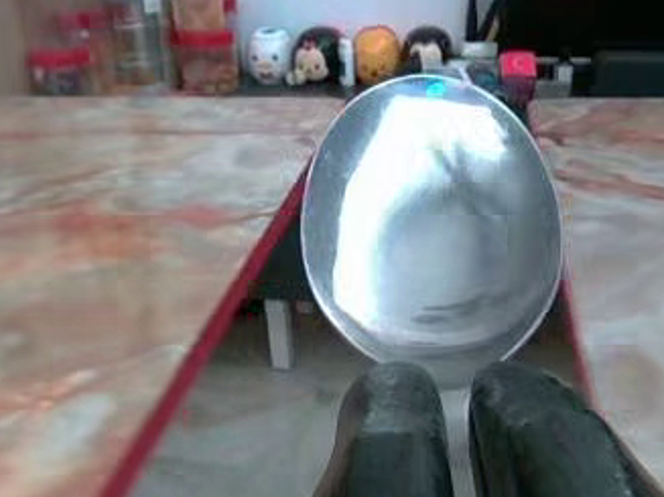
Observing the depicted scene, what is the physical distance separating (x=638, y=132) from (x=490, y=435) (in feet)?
2.395

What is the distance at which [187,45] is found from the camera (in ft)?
5.055

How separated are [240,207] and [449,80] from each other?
478 mm

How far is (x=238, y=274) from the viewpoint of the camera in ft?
1.644

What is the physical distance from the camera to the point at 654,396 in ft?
1.180

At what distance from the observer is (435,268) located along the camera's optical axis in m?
0.128

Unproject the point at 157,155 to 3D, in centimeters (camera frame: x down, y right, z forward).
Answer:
(-8.1, -15.2, 74.1)

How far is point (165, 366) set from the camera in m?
0.406

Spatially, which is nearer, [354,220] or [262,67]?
[354,220]

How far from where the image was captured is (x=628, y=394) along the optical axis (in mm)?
363

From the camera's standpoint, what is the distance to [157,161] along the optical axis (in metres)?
0.727

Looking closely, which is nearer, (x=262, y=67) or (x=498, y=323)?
(x=498, y=323)

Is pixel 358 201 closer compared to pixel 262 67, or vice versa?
pixel 358 201

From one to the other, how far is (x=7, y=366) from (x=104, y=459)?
0.341 feet

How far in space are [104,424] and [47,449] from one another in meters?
0.026

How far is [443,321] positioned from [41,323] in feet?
1.222

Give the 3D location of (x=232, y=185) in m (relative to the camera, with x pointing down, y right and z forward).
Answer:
(-0.048, -0.076, 0.653)

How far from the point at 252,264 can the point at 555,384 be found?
43.2 centimetres

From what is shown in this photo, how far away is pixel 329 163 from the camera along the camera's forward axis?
0.445 ft

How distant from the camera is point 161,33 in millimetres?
1539

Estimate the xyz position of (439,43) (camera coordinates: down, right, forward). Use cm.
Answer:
(-38.8, 20.7, 159.4)
